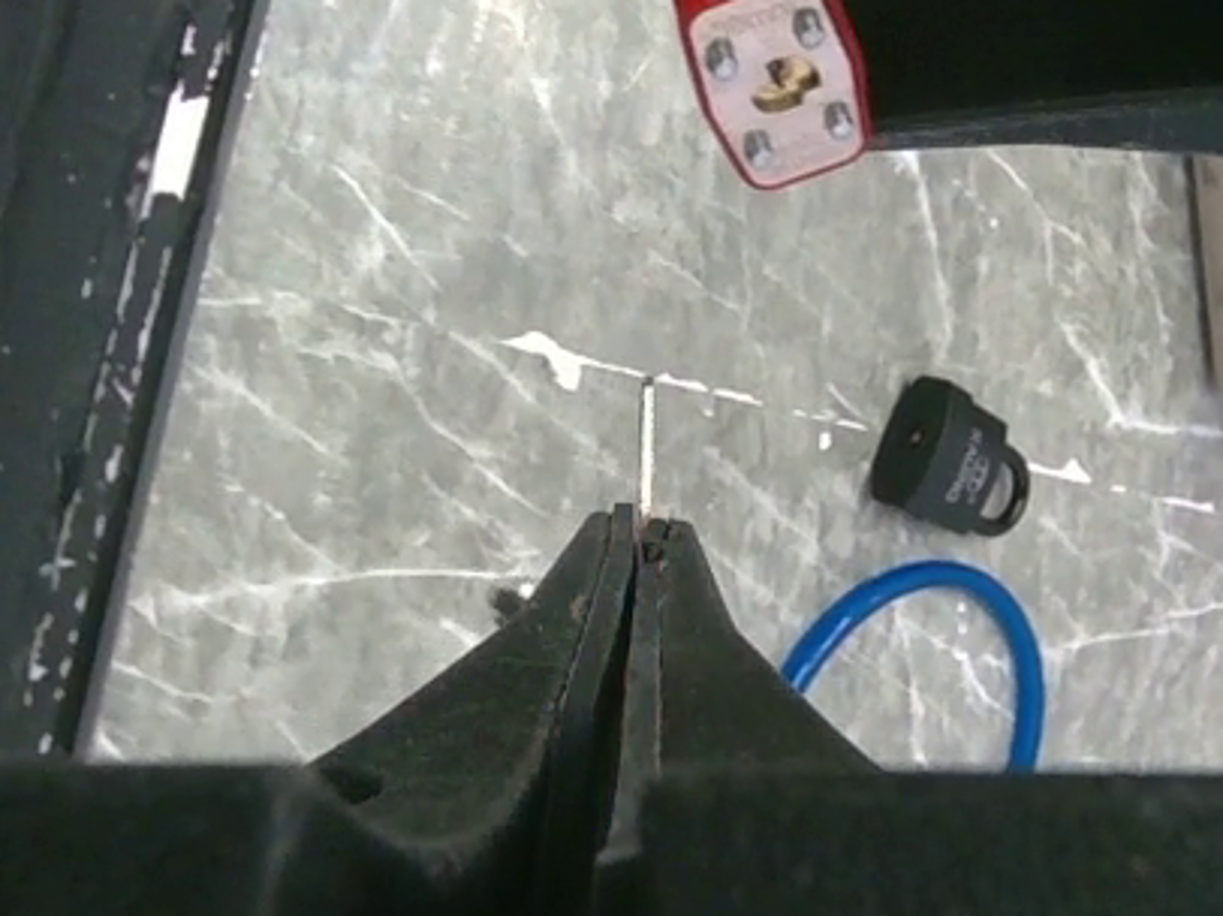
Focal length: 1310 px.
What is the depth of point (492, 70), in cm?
42.7
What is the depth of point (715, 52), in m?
0.150
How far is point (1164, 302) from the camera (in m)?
0.654
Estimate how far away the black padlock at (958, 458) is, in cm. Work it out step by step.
Physical size ~ 5.3 cm
Edges: (930, 523), (981, 408)
Apparent size = sqrt((981 - 930)**2 + (523 - 408)**2) = 126 px
Depth = focal length * physical size / apparent size = 1310 * 5.3 / 126 = 55.1 cm
